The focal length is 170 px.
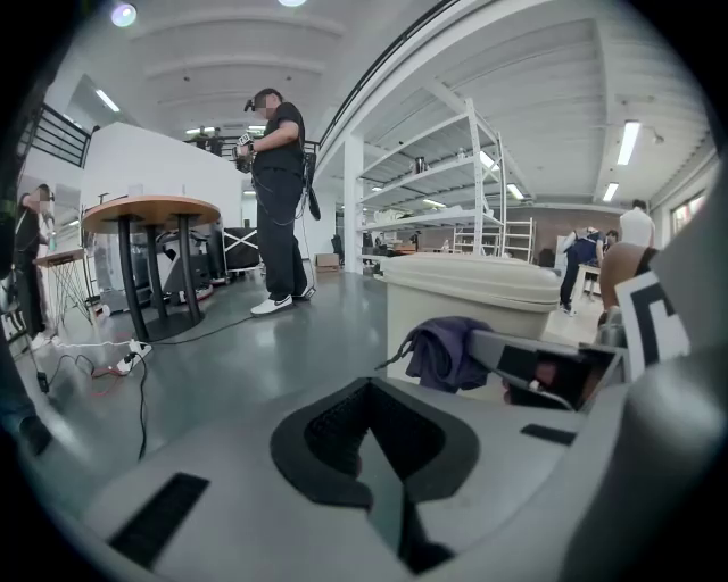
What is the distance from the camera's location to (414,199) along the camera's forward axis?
2.237 m

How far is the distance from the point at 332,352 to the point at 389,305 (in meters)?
0.487

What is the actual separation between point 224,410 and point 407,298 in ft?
1.940

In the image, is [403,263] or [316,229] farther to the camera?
[316,229]

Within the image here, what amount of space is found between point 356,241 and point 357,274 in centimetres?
53.5

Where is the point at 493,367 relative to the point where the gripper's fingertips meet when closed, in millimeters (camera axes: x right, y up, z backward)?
(100, -11, -10)

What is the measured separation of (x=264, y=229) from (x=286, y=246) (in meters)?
0.181

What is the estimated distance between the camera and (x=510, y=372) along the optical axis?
4.15 inches

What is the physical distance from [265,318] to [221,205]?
281.7 centimetres

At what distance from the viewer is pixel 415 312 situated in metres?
0.263

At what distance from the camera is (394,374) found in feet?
1.132

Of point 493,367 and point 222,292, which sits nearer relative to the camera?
point 493,367

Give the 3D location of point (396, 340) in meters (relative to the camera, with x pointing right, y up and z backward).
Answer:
(0.058, -0.092, -0.320)

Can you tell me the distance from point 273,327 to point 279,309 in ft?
0.925

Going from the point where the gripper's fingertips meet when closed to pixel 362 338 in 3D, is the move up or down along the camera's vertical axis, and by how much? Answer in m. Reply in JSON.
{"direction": "down", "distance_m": 0.173}

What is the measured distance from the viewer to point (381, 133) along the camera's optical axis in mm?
2430

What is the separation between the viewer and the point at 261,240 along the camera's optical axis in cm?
101.0

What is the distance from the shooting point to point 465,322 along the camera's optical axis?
0.158 m

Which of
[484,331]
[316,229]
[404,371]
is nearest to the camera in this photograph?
[484,331]

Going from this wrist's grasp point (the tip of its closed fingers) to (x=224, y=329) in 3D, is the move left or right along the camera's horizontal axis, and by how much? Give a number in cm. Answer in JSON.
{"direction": "left", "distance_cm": 84.4}

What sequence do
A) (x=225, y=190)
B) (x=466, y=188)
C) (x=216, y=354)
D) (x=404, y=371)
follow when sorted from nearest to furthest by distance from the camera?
(x=404, y=371), (x=216, y=354), (x=466, y=188), (x=225, y=190)

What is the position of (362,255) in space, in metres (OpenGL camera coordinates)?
(-0.056, 0.554, -2.510)

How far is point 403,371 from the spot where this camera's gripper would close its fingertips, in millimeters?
231

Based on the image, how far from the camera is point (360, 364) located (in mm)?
637

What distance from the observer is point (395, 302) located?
30.3cm

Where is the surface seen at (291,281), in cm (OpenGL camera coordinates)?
(-53.4, 8.0, -117.8)

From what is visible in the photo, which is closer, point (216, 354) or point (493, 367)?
point (493, 367)
